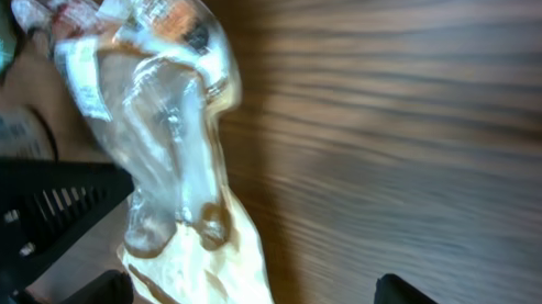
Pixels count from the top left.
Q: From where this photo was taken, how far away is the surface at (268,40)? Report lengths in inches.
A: Roughly 5.7 inches
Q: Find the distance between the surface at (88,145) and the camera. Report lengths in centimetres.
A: Roughly 25.9 centimetres
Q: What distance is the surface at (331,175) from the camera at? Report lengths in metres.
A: Roughly 0.148 metres
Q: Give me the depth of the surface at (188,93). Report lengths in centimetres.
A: Roughly 14.6 centimetres
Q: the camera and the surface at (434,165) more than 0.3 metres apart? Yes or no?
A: No
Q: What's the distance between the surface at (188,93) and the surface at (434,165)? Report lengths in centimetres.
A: Roughly 9.7 centimetres
